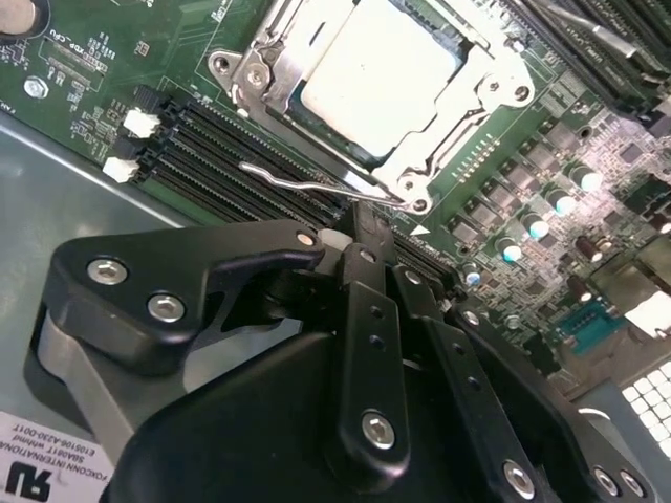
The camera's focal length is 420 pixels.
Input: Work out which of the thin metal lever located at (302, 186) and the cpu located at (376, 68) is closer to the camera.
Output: Pretty sure it's the cpu.
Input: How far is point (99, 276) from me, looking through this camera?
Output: Looks like 7.0 cm.
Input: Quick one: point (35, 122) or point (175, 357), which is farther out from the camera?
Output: Point (35, 122), by depth.
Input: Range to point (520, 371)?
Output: 10.2 cm.
